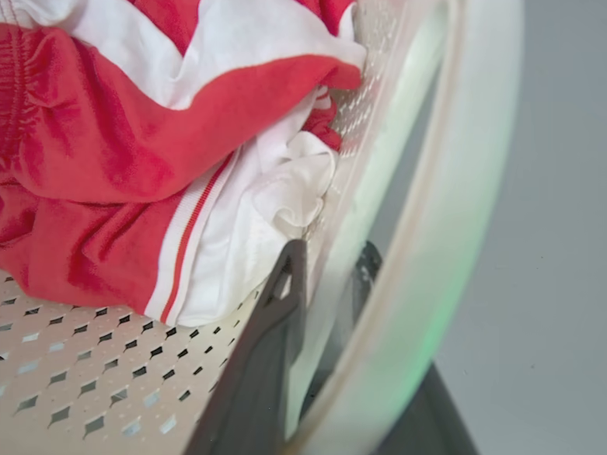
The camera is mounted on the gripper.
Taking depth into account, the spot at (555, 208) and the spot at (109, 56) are 421 mm apart.
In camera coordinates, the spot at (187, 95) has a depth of 168 mm.
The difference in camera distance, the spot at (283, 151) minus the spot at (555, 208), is -226 mm.
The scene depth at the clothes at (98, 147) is 172 mm.
